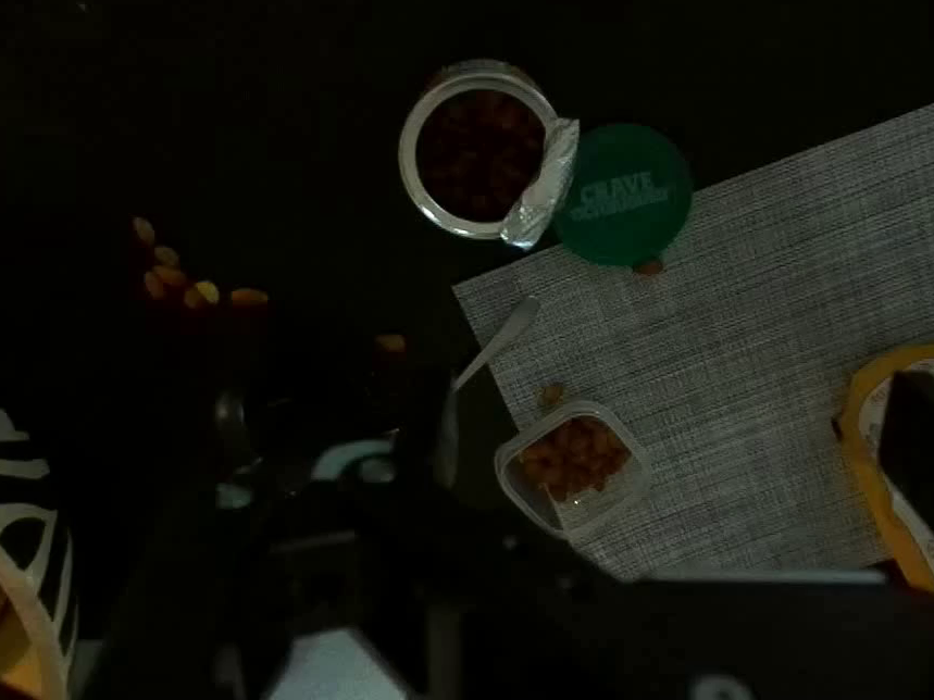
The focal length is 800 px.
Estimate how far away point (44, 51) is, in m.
0.440
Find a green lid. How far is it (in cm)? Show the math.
Location: (620, 220)
Edges: (605, 264), (650, 129)
Apparent size = √((650 − 605)² + (264 − 129)²) = 142 px
Actual size ≈ 8.6 cm
Depth = focal length × actual size ÷ apparent size = 800 × 8.6 ÷ 142 = 48.5 cm
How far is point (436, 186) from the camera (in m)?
0.437
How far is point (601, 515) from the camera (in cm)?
57.9
